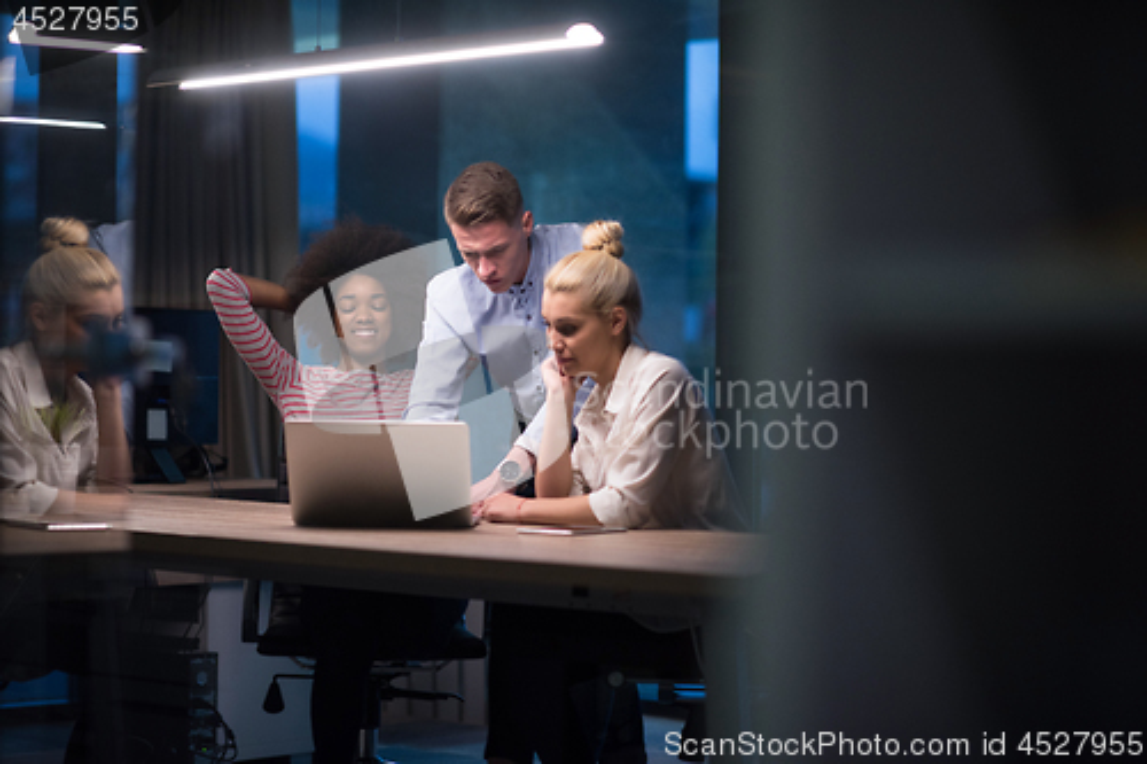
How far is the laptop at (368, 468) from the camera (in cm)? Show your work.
Edge pixels: (287, 474), (470, 474)
Actual size: about 30.7 cm
Size in the image = 470 - 287 = 183 px
Focal length: about 2580 px
Depth = focal length * actual size / size in the image = 2580 * 30.7 / 183 = 432.8 cm
